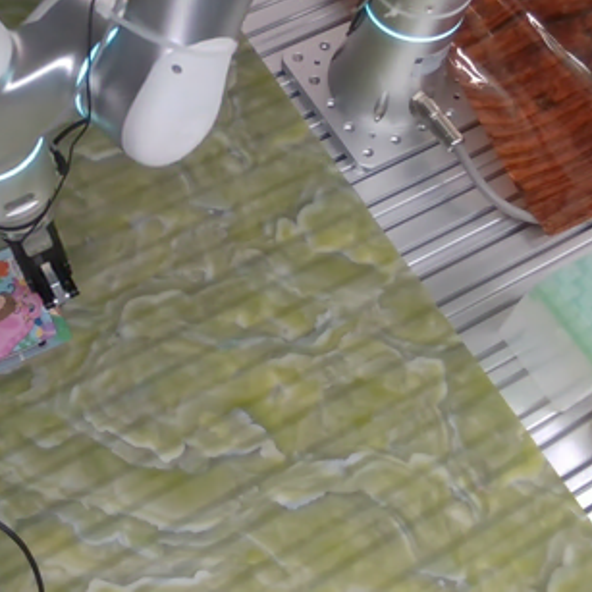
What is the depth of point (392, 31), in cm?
108.7
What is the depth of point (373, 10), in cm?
109.5
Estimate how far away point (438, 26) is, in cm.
106.5
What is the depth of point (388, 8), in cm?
106.5
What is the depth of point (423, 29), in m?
1.068
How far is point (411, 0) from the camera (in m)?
1.033
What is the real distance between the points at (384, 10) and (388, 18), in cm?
1.1
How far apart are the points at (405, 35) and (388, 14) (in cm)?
3.5
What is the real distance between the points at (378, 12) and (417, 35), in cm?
5.5
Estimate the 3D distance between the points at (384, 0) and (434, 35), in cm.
7.7
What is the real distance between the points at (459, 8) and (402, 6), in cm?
7.0
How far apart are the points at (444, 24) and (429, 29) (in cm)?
1.9
